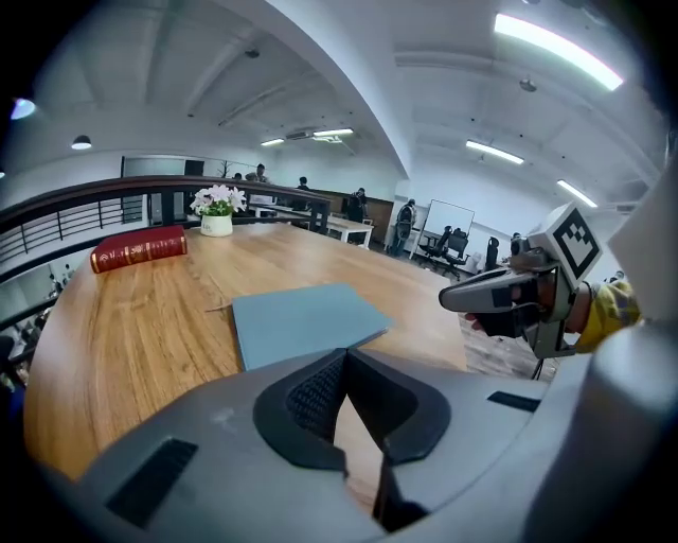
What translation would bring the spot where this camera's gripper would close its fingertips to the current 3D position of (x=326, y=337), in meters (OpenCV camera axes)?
(-0.028, 0.035, 0.089)

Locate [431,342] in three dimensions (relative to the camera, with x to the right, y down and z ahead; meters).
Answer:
(0.153, 0.123, 0.241)

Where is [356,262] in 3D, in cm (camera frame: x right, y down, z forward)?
(4.8, -2.7, 54.2)

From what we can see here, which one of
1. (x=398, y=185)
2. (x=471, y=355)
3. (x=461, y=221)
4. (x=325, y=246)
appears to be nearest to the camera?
(x=325, y=246)

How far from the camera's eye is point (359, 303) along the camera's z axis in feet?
0.94

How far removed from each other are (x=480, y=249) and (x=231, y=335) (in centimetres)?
499.5

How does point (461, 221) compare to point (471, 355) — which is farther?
point (461, 221)

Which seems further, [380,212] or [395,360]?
[380,212]

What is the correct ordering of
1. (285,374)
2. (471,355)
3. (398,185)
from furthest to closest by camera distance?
1. (398,185)
2. (471,355)
3. (285,374)

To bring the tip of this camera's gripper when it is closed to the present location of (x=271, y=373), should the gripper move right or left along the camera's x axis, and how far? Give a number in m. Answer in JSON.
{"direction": "left", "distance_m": 0.042}

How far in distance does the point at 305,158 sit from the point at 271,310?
21.206 ft

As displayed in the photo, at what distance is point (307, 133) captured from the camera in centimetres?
373.9

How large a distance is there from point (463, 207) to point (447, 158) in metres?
1.38

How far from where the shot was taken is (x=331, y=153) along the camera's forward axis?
464.5 centimetres

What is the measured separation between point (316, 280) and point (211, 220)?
485 millimetres

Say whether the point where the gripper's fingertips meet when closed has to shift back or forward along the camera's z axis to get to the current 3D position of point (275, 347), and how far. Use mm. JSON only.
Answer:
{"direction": "forward", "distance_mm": 57}

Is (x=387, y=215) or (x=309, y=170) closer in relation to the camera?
(x=387, y=215)

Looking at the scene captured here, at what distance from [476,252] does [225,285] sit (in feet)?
16.21

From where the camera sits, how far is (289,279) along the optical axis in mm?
346

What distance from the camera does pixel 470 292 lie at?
13.6 centimetres

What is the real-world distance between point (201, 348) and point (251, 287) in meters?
0.15

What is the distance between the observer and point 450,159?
3.26 m

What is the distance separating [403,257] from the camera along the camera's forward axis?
403.6 centimetres

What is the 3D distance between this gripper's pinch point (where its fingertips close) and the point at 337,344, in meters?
0.09

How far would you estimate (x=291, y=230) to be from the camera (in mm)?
816

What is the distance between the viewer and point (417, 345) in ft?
0.76

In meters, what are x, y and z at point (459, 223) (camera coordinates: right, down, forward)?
(3.054, -1.234, 3.563)
